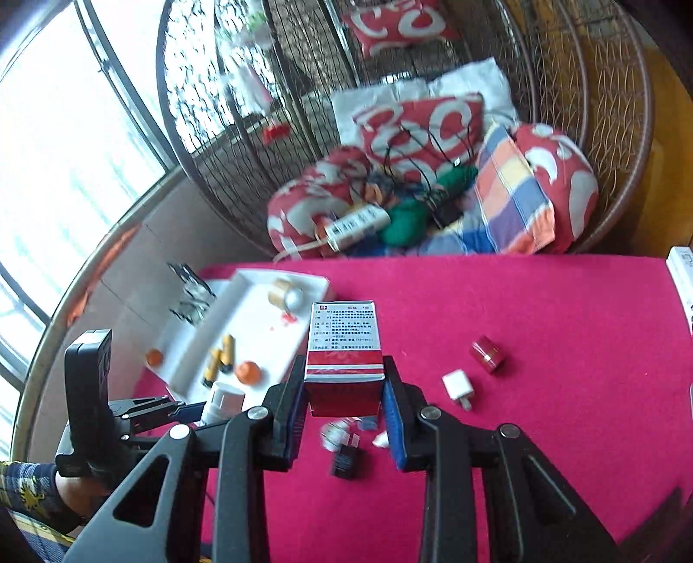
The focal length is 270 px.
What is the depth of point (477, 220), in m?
0.459
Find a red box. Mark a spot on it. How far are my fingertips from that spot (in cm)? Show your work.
Where the fingertips would meet: pixel (346, 365), depth ~ 12.9 cm
Red box: pixel (345, 372), depth ~ 10.1 cm
Ahead = object depth - fingertip depth = 10.1 - 12.9 = -2.8 cm
Right of the fingertips ~ 0.0 cm
Down from the fingertips ~ -0.5 cm
Distance = sqrt(ahead**2 + right**2 + down**2) = sqrt((-2.8)**2 + 0.0**2 + (-0.5)**2) = 2.8 cm
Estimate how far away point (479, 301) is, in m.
0.336
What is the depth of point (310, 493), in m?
0.261
